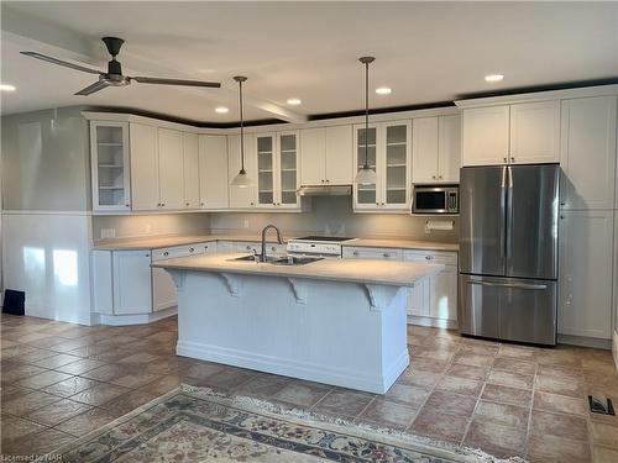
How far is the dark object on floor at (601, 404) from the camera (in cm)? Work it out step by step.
Edge pixels: (587, 395), (615, 415)
True span ≈ 23.5 cm
Span in the image = √((615 - 587)² + (415 - 395)²) = 34 px
Focal length ≈ 450 px
Distance = focal length × true span / span in the image = 450 × 23.5 / 34 = 311.0 cm
